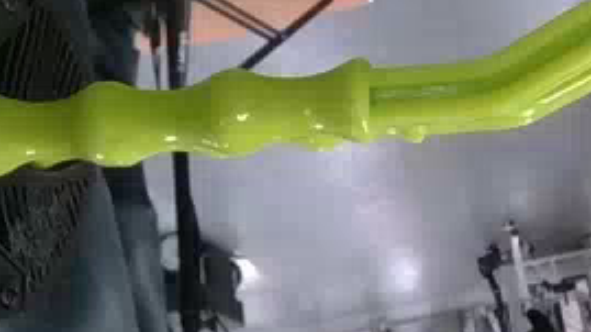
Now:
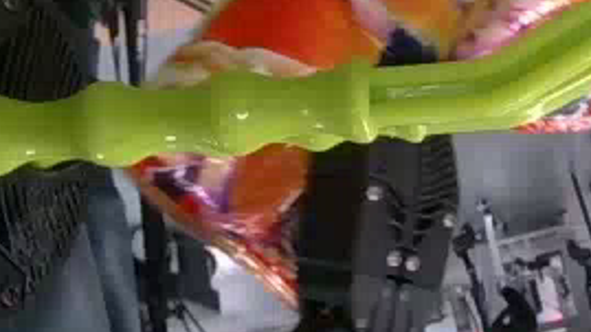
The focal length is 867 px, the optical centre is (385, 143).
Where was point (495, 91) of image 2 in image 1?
moved
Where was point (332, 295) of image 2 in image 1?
moved
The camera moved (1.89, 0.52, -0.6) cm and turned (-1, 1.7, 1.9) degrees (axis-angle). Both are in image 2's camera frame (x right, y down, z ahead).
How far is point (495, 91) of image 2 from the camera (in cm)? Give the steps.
In image 1: it moved, so can't triangulate
Depth ~ 15.2 cm
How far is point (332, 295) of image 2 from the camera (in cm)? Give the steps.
In image 1: it moved, so can't triangulate
Depth ~ 26.4 cm
